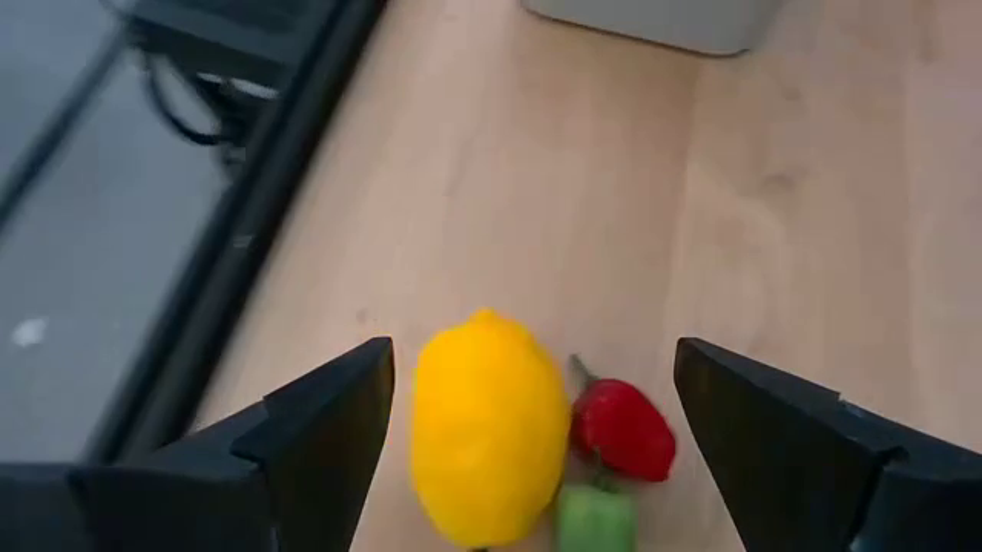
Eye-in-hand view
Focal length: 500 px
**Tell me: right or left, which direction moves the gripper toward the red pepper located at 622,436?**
right

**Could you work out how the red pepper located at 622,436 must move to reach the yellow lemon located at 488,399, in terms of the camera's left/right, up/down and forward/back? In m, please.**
0.04 left / 0.02 up / 0.02 back

